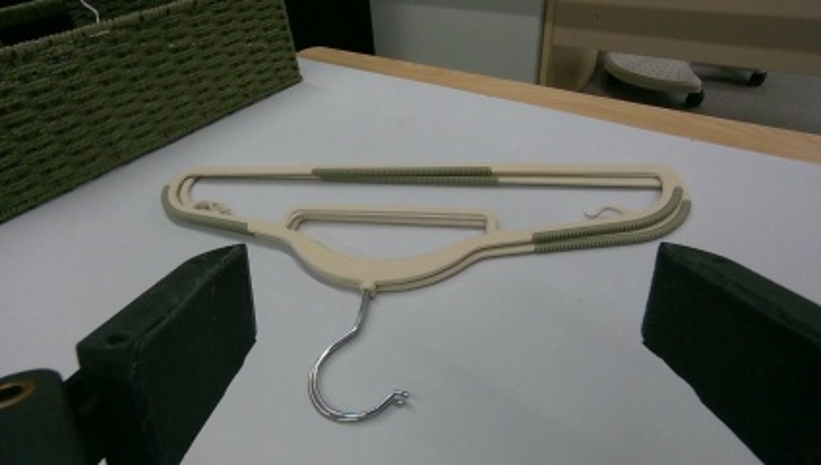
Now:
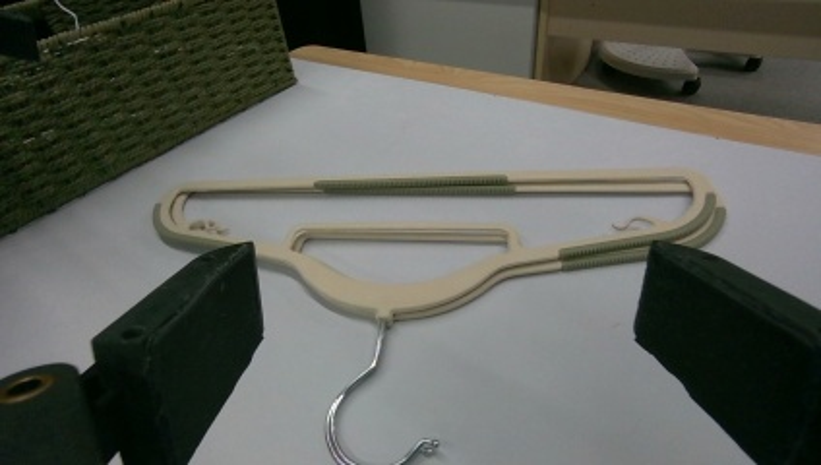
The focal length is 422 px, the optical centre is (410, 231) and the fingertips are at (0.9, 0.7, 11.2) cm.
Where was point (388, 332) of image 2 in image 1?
[371, 302]
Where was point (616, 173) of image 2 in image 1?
[592, 167]
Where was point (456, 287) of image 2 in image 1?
[435, 264]
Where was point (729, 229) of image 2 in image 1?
[692, 220]
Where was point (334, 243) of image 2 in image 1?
[327, 224]
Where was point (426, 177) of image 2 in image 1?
[416, 167]
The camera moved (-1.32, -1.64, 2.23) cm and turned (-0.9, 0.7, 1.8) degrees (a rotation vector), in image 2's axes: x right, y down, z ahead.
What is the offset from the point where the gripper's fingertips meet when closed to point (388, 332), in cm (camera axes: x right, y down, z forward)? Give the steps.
Match in image 1: (371, 302)
Lens distortion: small
Without the rotation = (371, 302) rotated by (0.9, -0.7, -1.8) degrees = (368, 297)
Disparity in y = 297 - 332 = -35 px
Pixels from centre = 297 - 231 = 66 px
Depth = (focal length * move down - pixels from centre * move ahead) / disparity = (422 * (-1.64) - 66 * 2.23) / (-35) = (-692.08 - 147.18) / (-35) = -839.26 / (-35) = 24.0 cm
Right of the camera = (x - centre x) * depth / focal length = (388 - 410) * 24.0 / 422 = -1.3 cm
Down from the camera = (y - centre y) * depth / focal length = (332 - 231) * 24.0 / 422 = 5.7 cm
From the fingertips = (right, down, depth) - fingertips = (-1.3, 5.7, 24.0) - (0.9, 0.7, 11.2) = (-2.2, 5.0, 12.8) cm
Between the fingers? no
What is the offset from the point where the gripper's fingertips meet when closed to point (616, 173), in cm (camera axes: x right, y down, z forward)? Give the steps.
Match in image 1: (592, 167)
Lens distortion: small
Without the rotation = (592, 167) rotated by (0.9, -0.7, -1.8) degrees = (584, 155)
Disparity in x = 584 - 616 = -32 px
Pixels from centre = 584 - 410 = 174 px
Depth = (focal length * move right - pixels from centre * move ahead) / disparity = (422 * (-1.32) - 174 * 2.23) / (-32) = (-557.04 - 388.02) / (-32) = -945.06 / (-32) = 29.5 cm
Right of the camera = (x - centre x) * depth / focal length = (616 - 410) * 29.5 / 422 = 14.4 cm
Down from the camera = (y - centre y) * depth / focal length = (173 - 231) * 29.5 / 422 = -4.1 cm
From the fingertips = (right, down, depth) - fingertips = (14.4, -4.1, 29.5) - (0.9, 0.7, 11.2) = (13.5, -4.8, 18.3) cm
Between the fingers? no
